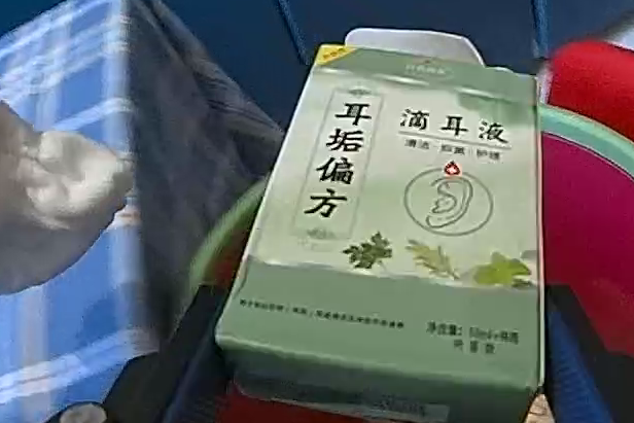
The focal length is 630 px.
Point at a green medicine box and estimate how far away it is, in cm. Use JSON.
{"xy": [388, 279], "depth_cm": 10.8}
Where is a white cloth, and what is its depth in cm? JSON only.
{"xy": [45, 196], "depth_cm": 14.6}
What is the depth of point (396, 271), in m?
0.110
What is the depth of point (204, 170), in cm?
42.6
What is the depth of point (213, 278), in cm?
27.9
